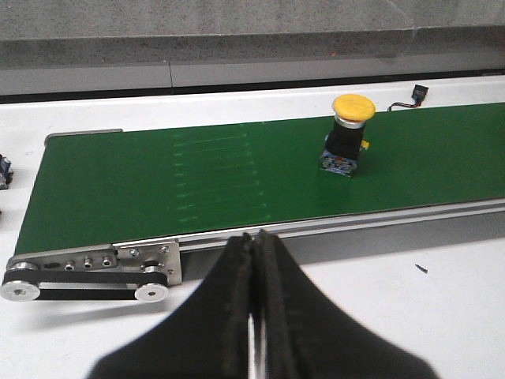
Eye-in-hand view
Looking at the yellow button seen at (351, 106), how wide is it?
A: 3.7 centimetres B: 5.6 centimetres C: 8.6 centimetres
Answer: A
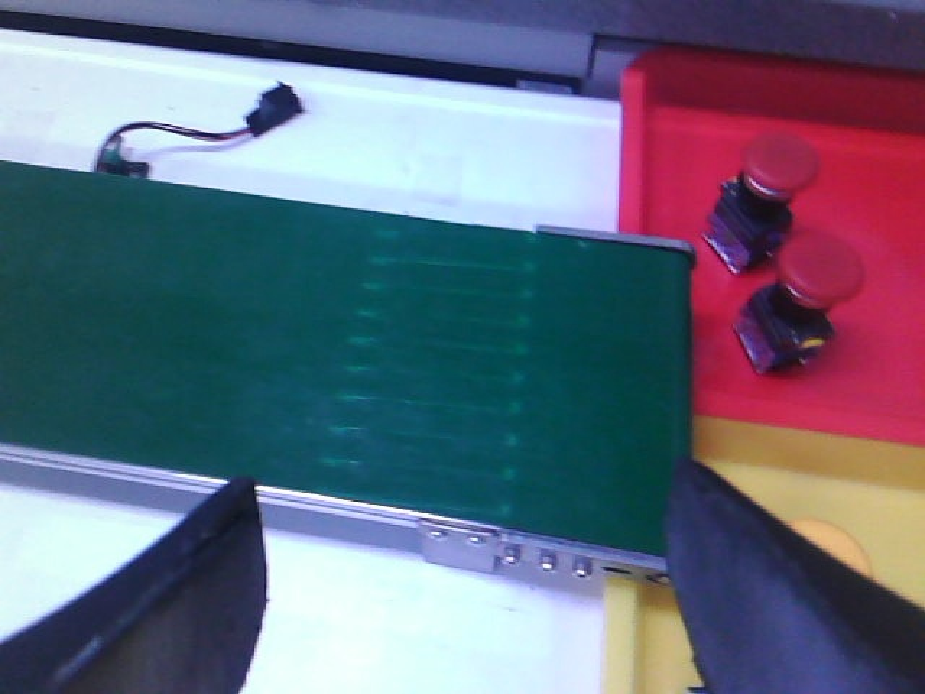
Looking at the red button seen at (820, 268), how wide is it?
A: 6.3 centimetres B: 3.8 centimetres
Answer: B
